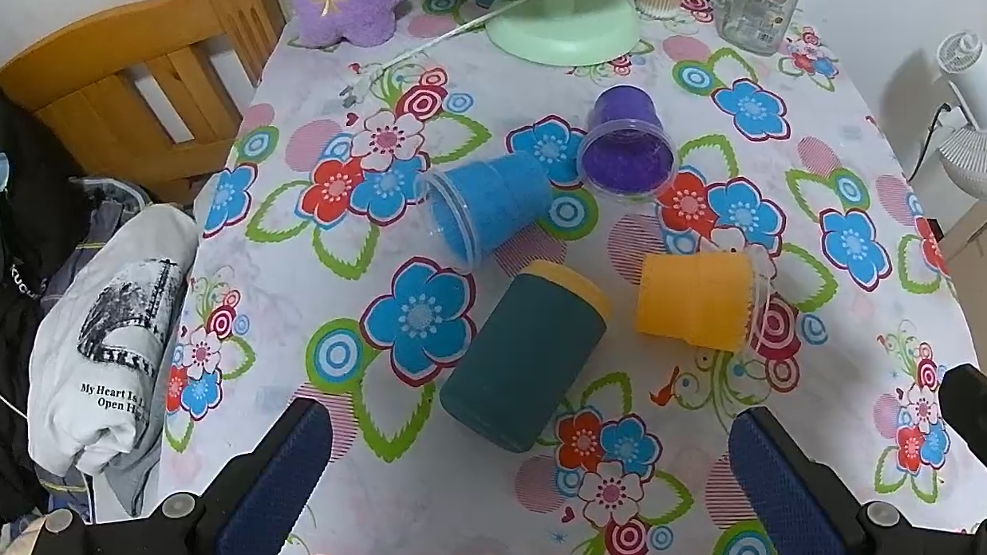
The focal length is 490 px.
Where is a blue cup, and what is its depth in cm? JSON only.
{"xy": [486, 205], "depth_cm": 32.1}
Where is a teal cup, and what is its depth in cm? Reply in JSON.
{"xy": [523, 362], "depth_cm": 27.8}
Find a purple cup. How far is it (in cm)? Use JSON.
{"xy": [627, 147], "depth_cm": 40.8}
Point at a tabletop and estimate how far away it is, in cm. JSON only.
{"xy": [921, 218], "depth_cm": 39.1}
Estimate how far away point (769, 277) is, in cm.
36.0
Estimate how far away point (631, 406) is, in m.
0.315
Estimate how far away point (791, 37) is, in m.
0.528
